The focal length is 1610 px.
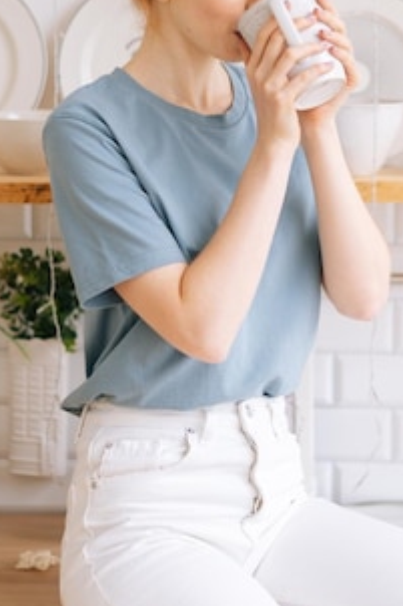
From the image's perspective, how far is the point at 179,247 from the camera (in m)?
1.82

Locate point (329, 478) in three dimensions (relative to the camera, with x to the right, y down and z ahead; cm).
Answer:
(19, 26, 241)

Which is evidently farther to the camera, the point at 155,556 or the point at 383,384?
the point at 383,384

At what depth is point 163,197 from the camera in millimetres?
1821

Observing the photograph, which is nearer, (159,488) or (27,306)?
(159,488)

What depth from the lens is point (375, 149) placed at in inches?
83.9

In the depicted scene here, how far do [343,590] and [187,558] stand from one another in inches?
7.4

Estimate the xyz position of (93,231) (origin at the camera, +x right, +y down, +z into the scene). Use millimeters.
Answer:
(-119, -79, 1776)

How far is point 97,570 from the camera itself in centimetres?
177

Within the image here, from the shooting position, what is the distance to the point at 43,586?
205cm

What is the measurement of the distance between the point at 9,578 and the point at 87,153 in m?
0.61

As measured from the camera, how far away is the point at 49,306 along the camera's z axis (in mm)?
2317

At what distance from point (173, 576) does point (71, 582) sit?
5.8 inches

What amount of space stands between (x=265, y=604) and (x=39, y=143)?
0.75 m

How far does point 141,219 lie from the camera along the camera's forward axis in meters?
1.77

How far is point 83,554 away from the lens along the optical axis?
1803 mm

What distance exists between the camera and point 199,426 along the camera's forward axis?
6.00 feet

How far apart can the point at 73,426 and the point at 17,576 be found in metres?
0.35

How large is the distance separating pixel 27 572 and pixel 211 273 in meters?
0.59

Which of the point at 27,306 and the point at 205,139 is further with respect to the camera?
the point at 27,306

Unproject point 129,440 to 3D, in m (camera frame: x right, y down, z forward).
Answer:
(-0.08, 0.15, 1.82)
